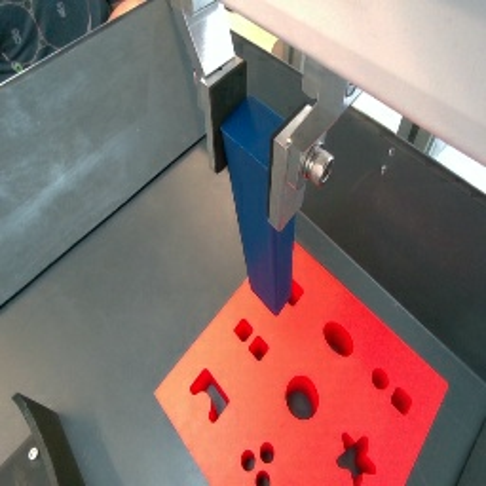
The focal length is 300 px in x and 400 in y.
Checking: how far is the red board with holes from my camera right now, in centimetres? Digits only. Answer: 31.8
